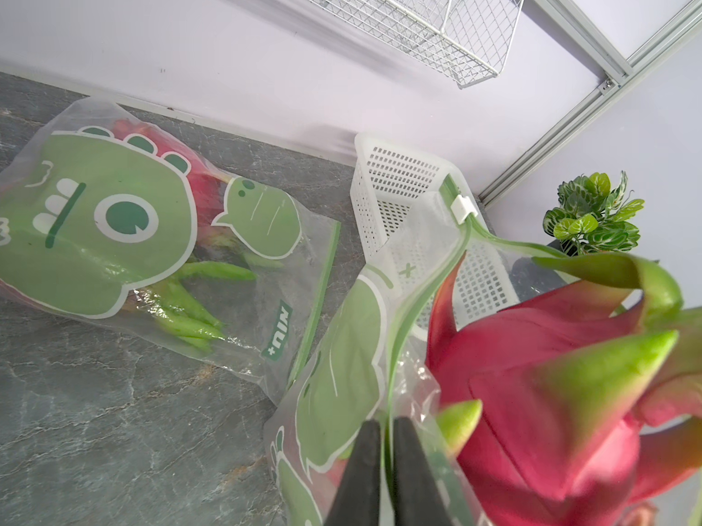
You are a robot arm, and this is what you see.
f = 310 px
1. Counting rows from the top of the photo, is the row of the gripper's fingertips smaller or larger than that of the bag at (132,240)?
Larger.
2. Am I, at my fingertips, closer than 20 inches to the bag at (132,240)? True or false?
True.
